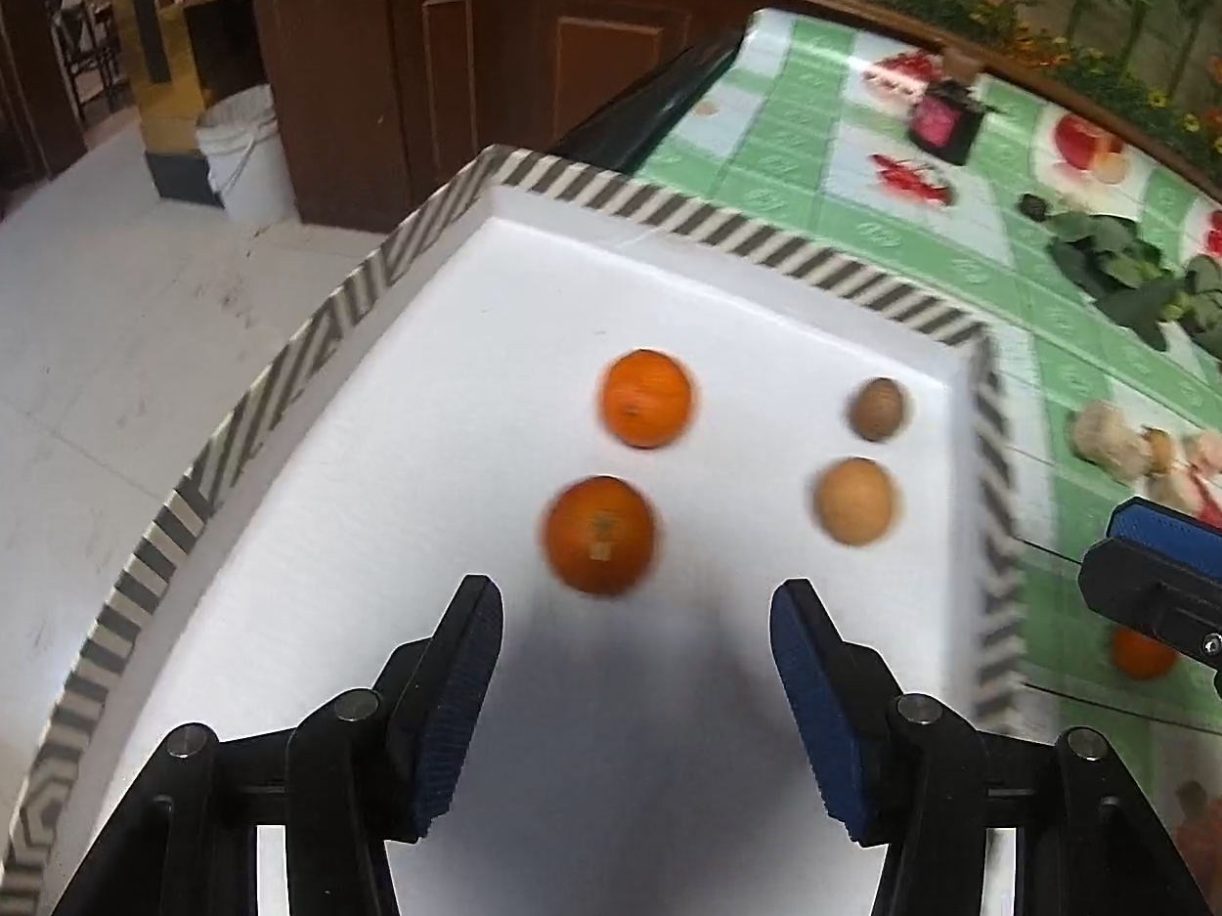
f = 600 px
the orange at column 643, row 404 width across - 28 mm
foreground pick, the white tray vs the brown nut-like ball at column 855, row 492 - the white tray
depth at the orange at column 643, row 404 - 180 mm
